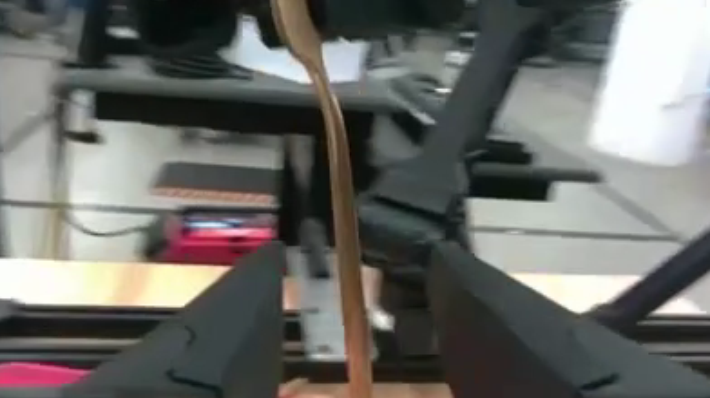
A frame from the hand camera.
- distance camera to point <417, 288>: 18.3 in
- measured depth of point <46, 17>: 174.5 in
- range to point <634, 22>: 152.4 in
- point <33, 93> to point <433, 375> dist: 161.4 in
